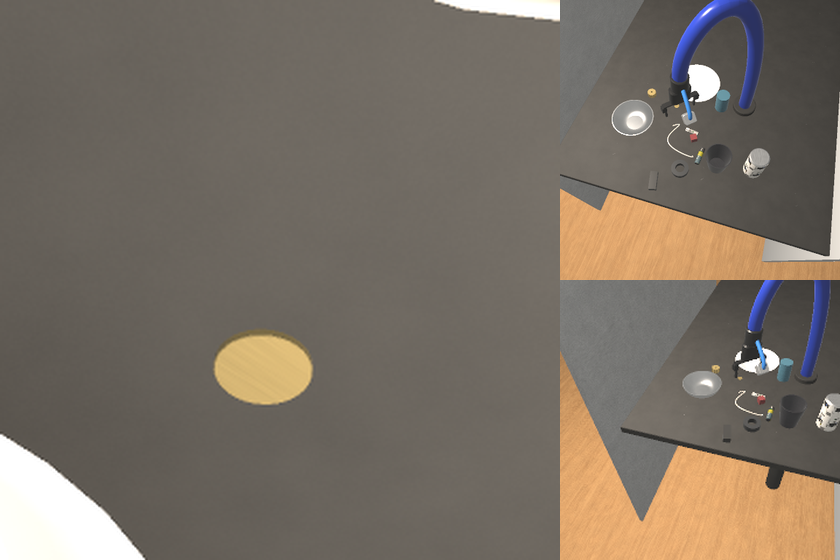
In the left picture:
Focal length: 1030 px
In three-dimensional space, how far apart are the coin near <262, 367> and the surface at <401, 126>?
about 6.0cm
Tell me the distance from the viewpoint to the coin near <262, 367>.
about 20.4cm
Between the surface at <497, 348> and the surface at <401, 126>, which is at greater depth?
the surface at <497, 348>
depth from camera for the surface at <171, 13>
about 15.9cm
So how far away from us is the surface at <60, 341> in this picture?
about 20.5cm
Depth estimate for the surface at <320, 290>, please.
about 19.3cm
What's the z-distance of the surface at <494, 166> from the camera?
about 17.3cm
